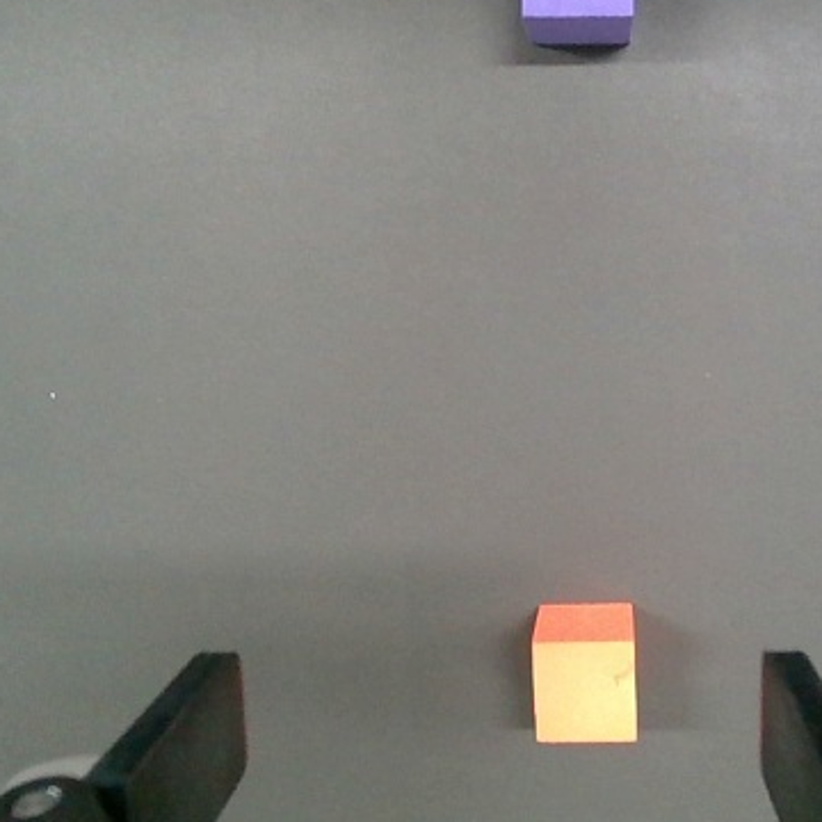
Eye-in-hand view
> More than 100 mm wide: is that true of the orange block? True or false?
False.
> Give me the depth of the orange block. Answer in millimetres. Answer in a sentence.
The distance from the camera to the orange block is 523 mm.
